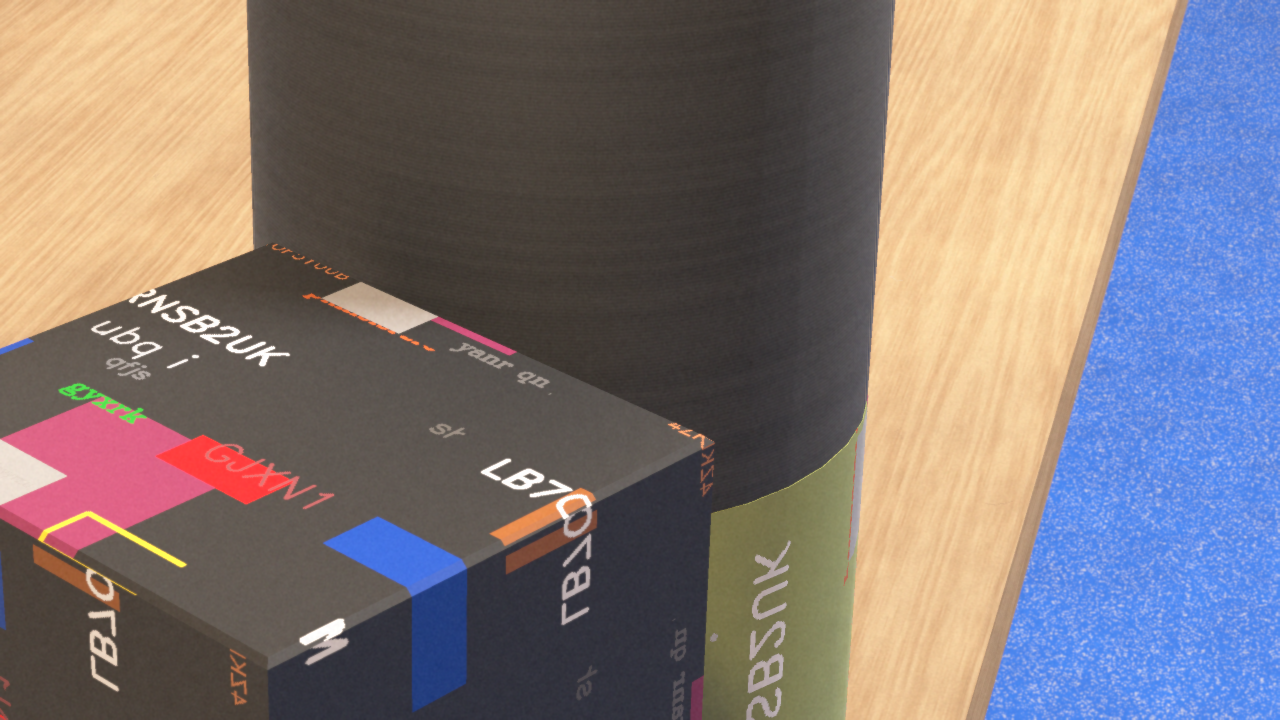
### If you measured from the camera, would the spot at pixel (73, 687) or the spot at pixel (926, 557) be closer?
The spot at pixel (73, 687).

### depth check: the spot at pixel (862, 498) vs the spot at pixel (835, 664), which is farther
The spot at pixel (862, 498).

### the spot at pixel (112, 706) further than 0.2 m from cam
Yes.

### Please compute the straight-line distance between the spot at pixel (910, 53) and the spot at pixel (862, 498).
Approximately 0.292 m.

### How far into the scene is the spot at pixel (920, 51), counting from the camera?
Approximately 1.006 m.

### What's the depth of the spot at pixel (910, 53) in this frame?
Approximately 1.004 m.

